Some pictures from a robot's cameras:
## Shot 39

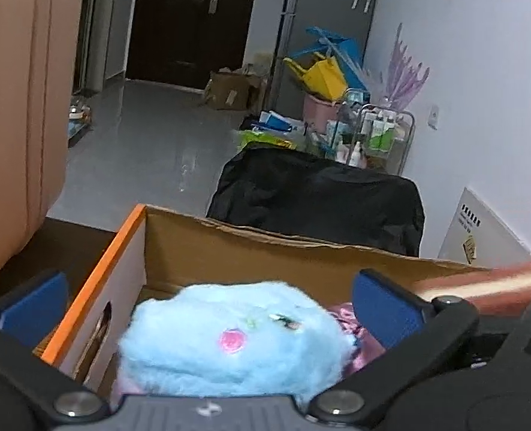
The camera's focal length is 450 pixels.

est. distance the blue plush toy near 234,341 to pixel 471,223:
1.3 m
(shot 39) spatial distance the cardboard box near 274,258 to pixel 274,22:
4.3 m
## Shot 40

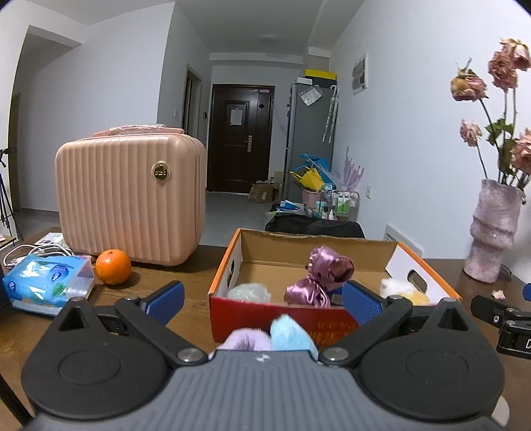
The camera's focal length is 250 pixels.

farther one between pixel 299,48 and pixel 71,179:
pixel 299,48
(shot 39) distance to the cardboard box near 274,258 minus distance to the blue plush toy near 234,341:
0.2 m
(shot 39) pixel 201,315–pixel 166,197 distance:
2.1 m
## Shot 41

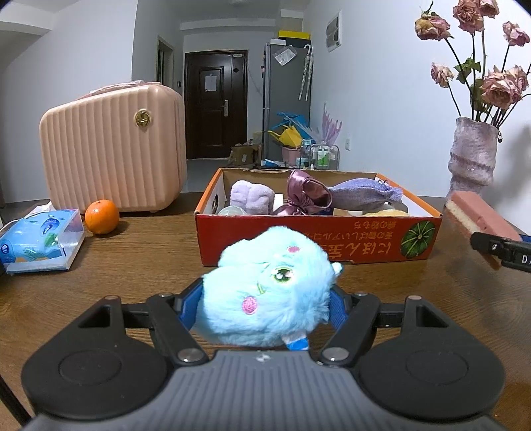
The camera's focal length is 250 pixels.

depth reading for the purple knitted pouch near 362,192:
0.3 m
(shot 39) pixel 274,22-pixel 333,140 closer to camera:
pixel 333,140
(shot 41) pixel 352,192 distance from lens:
0.3 m
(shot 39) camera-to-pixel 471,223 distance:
1.2 m
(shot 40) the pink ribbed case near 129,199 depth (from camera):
0.4 m
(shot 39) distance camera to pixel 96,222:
1.8 m
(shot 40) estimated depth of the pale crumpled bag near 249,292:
0.3 m
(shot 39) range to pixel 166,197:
2.2 m
